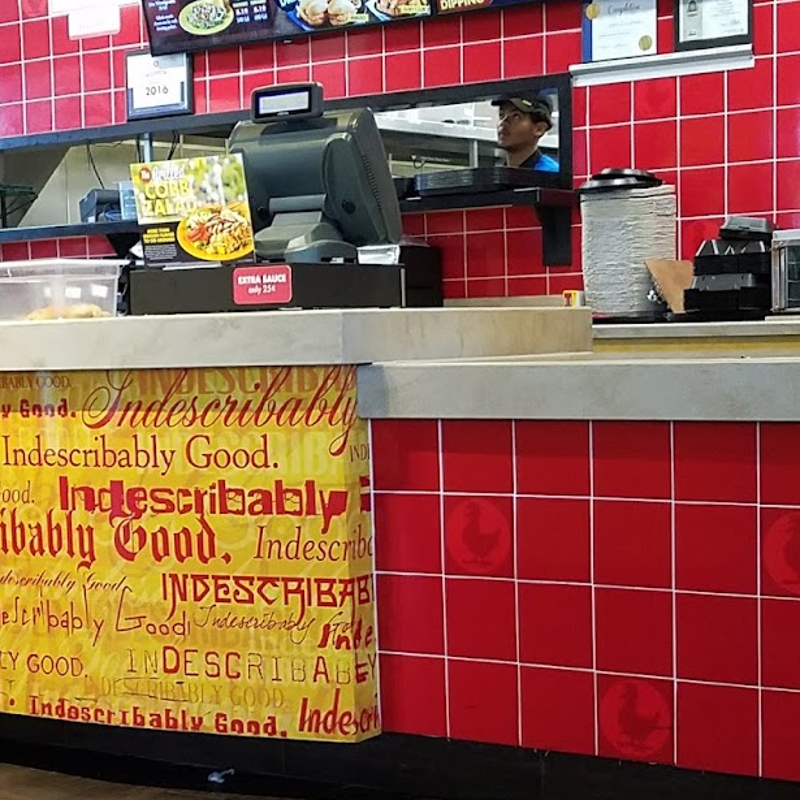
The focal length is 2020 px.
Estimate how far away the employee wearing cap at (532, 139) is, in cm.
718.0
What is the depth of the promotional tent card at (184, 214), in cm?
447.7
